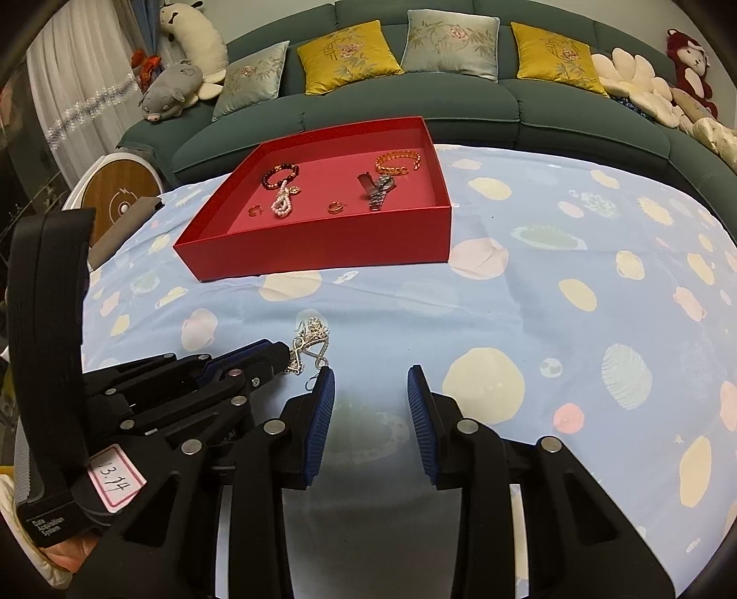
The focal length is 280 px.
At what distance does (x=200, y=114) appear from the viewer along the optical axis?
1.04m

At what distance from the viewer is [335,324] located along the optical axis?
0.19m

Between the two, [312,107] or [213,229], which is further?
[312,107]

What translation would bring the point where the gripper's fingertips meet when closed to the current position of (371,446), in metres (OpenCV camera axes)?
(0.000, 0.041, 0.006)

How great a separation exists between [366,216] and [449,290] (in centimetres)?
7.5

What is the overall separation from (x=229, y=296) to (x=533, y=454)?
0.23 m

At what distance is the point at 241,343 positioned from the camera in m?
0.19

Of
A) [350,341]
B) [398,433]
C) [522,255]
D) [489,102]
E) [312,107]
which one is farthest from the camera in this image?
[312,107]

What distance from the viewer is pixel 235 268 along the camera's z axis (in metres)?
0.23

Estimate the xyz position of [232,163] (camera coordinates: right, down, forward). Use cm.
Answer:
(-52.9, -52.6, 92.4)

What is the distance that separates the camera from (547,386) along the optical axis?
0.439 ft

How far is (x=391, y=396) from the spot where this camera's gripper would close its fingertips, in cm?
3.1

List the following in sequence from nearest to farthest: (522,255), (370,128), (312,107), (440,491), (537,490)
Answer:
(537,490) < (440,491) < (522,255) < (370,128) < (312,107)

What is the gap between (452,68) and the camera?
0.83 metres

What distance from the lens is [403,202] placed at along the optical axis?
0.27 metres

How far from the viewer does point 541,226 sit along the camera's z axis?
0.713 feet

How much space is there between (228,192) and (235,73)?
1344mm

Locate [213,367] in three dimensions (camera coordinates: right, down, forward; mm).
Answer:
(-86, 38, 137)

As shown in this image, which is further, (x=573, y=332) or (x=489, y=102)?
(x=489, y=102)

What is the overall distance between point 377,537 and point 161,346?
0.23m

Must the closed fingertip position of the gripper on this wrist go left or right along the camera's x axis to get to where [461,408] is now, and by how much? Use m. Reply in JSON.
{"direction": "right", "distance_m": 0.049}

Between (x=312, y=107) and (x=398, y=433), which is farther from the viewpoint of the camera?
(x=312, y=107)

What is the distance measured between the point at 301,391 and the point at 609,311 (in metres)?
0.22

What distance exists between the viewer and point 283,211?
0.949ft

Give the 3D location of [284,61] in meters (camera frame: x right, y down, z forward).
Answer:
(-0.409, -1.152, 0.969)

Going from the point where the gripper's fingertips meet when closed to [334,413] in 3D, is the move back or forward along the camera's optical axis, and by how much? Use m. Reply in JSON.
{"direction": "forward", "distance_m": 0.021}

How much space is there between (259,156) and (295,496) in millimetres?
407
